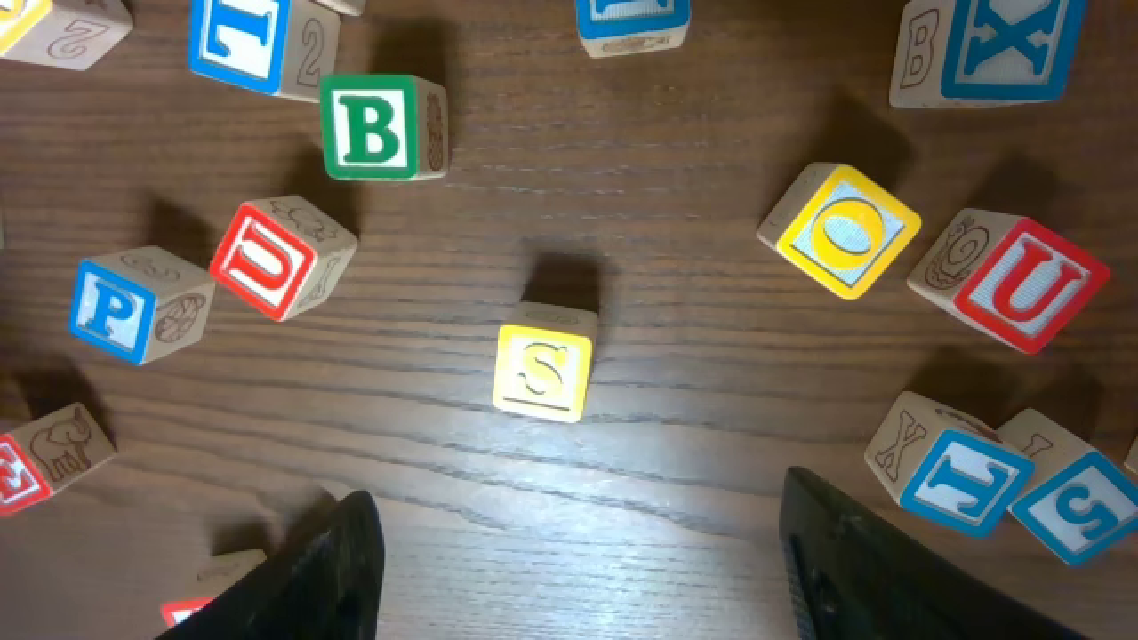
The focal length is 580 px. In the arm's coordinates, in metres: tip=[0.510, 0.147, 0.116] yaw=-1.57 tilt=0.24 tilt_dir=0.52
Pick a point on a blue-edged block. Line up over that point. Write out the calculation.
Blue-edged block: pixel (116, 303)
Spot straight below the gripper: (606, 342)
Offset right in the image ≈ -0.168 m
Offset up in the image ≈ 0.016 m
Image right, in the arm's axes = (cos(yaw), sin(yaw)) = (cos(-1.57), sin(-1.57)) = (0.001, -1.000)
Image up, in the arm's axes = (-sin(yaw), cos(yaw)) = (1.000, 0.001)
Move = offset right * image right + offset up * image up = -0.168 * (0.001, -1.000) + 0.016 * (1.000, 0.001) = (0.016, 0.168) m
Goal = tip + move = (0.510, 0.147) + (0.016, 0.168) = (0.526, 0.315) m
Distance to move = sqrt(0.016^2 + 0.168^2) = 0.169 m
Lined up before the move (within 0.02 m)? 0.169 >= 0.02, so no
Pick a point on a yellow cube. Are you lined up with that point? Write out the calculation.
Yellow cube: pixel (840, 228)
Spot straight below the gripper: (606, 342)
Offset right in the image ≈ 0.067 m
Offset up in the image ≈ 0.044 m
Image right, in the arm's axes = (cos(yaw), sin(yaw)) = (cos(-1.57), sin(-1.57)) = (0.001, -1.000)
Image up, in the arm's axes = (-sin(yaw), cos(yaw)) = (1.000, 0.001)
Move = offset right * image right + offset up * image up = 0.067 * (0.001, -1.000) + 0.044 * (1.000, 0.001) = (0.044, -0.067) m
Goal = tip + move = (0.510, 0.147) + (0.044, -0.067) = (0.554, 0.080) m
Distance to move = sqrt(0.044^2 + (-0.067)^2) = 0.080 m
Lined up (within 0.02 m)? 0.080 >= 0.02, so no
